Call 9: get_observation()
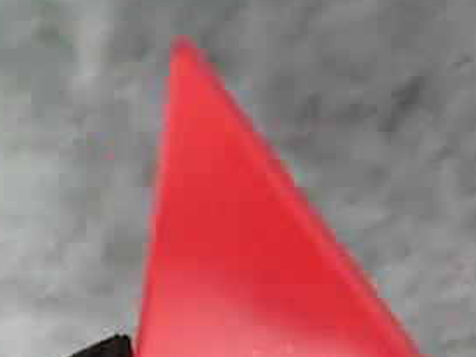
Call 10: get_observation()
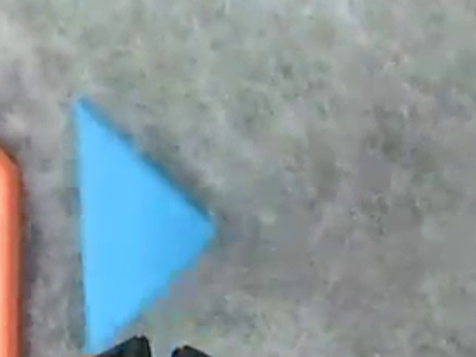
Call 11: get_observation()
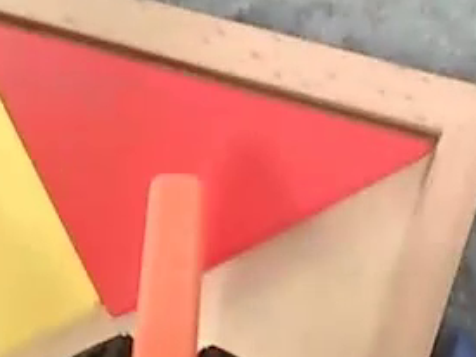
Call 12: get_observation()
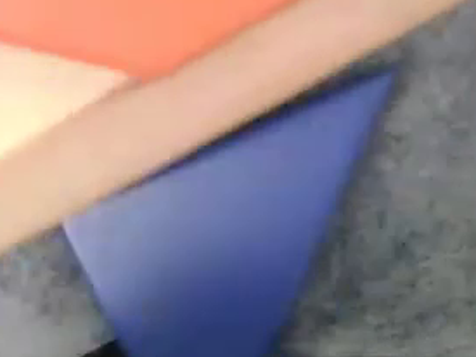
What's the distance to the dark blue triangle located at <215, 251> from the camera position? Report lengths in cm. around 10.4 centimetres
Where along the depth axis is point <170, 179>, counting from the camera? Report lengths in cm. around 10.1 centimetres
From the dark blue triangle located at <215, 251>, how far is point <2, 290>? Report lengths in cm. around 3.4 centimetres
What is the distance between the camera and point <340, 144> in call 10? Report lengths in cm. around 14.6 centimetres
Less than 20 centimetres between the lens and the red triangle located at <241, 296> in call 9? yes
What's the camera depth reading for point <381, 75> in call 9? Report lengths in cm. around 14.0 centimetres
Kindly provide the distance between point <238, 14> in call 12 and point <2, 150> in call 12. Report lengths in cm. around 3.7 centimetres
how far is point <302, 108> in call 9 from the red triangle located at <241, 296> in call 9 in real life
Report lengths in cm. around 4.5 centimetres
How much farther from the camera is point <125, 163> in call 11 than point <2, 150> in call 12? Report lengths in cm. 4.8 centimetres
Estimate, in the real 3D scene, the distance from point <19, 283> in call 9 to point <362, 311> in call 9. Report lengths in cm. around 7.9 centimetres
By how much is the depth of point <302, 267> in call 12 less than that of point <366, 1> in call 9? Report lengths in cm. 3.0 centimetres
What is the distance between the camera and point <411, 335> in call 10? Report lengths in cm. around 14.8 centimetres
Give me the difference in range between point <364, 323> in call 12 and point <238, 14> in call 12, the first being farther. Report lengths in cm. around 2.6 centimetres
